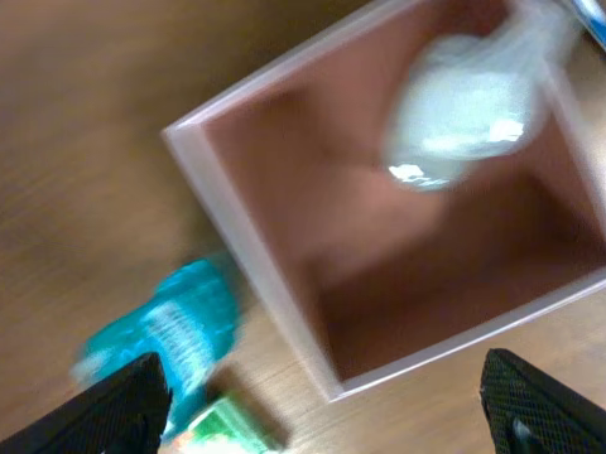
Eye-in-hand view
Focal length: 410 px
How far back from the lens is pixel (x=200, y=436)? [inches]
Roughly 14.2 inches
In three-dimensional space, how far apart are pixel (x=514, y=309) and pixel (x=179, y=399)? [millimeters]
Roughly 209 millimeters
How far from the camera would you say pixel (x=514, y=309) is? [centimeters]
Roughly 23.2 centimeters
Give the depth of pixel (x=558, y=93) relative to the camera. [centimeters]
Roughly 20.3 centimeters
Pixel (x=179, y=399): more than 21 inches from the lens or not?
No
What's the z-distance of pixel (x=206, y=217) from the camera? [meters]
Roughly 0.337 meters
